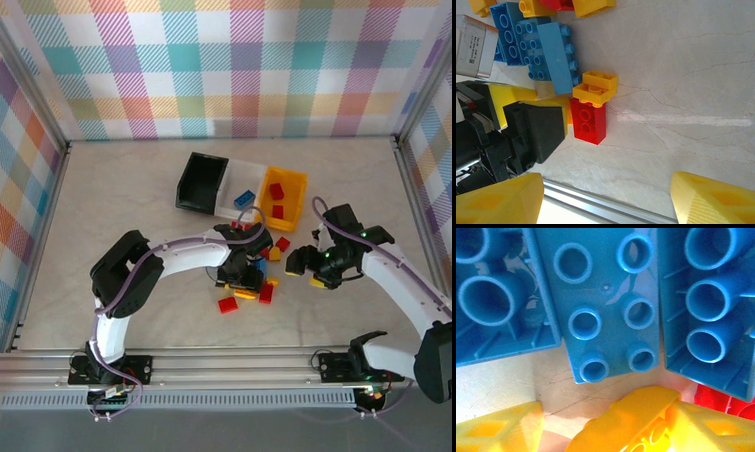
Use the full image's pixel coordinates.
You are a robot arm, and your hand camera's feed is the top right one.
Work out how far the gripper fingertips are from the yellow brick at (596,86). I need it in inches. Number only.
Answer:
4.1
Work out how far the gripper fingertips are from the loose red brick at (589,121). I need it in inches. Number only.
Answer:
4.1
